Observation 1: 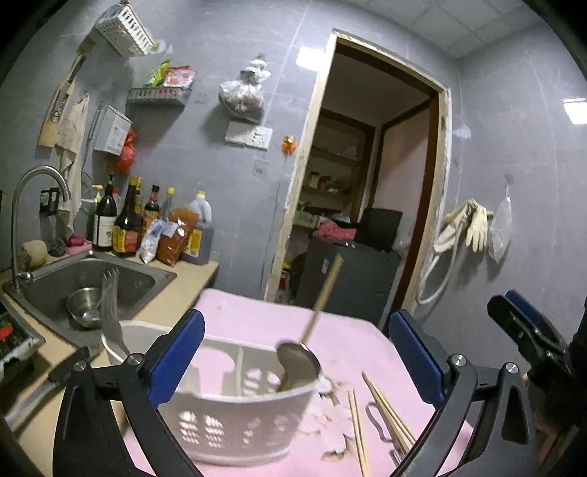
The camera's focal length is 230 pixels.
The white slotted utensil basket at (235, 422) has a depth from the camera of thirteen centimetres.
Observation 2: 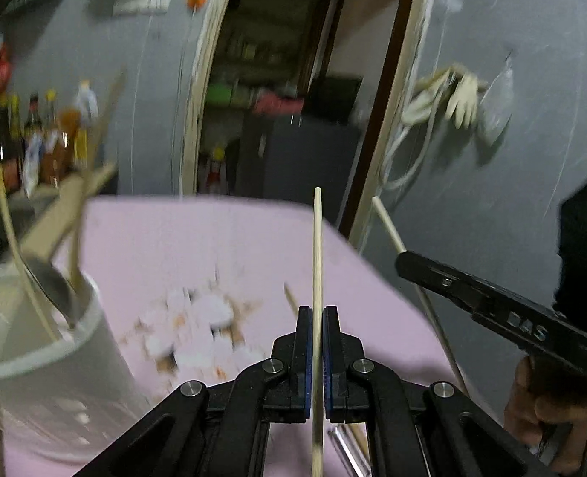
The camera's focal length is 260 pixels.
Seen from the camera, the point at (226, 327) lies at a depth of twenty-four centimetres.
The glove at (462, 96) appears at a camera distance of sixty-one centimetres.
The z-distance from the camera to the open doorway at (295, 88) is one hundred eighty-two centimetres.
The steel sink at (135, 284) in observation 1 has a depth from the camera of fifty-four centimetres.
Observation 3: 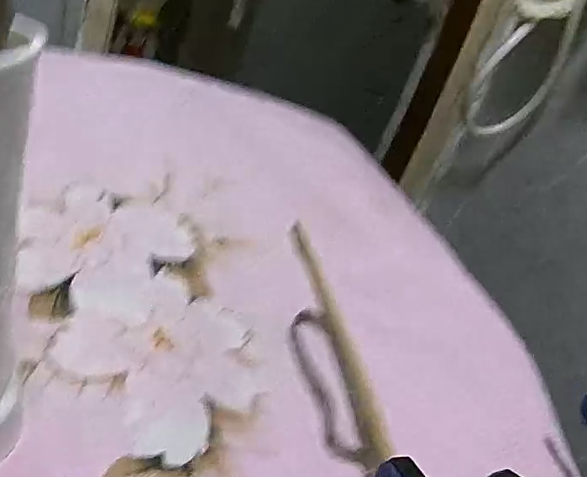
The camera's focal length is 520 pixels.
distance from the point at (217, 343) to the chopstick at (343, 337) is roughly seven centimetres
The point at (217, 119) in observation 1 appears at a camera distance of seventy-three centimetres.
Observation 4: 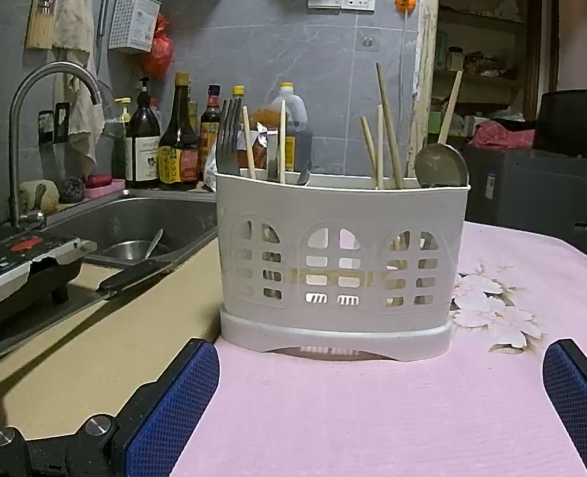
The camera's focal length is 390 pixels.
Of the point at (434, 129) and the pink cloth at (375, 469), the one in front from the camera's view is the pink cloth at (375, 469).
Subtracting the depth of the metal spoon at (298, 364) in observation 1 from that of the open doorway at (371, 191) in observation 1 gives one hundred eighty-seven centimetres.
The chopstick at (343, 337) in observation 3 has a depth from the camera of twenty-six centimetres.
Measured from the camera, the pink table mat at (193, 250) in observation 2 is thirty-four centimetres away.
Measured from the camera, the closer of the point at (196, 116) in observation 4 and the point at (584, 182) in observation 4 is the point at (196, 116) in observation 4.
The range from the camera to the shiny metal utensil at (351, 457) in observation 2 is fourteen centimetres.
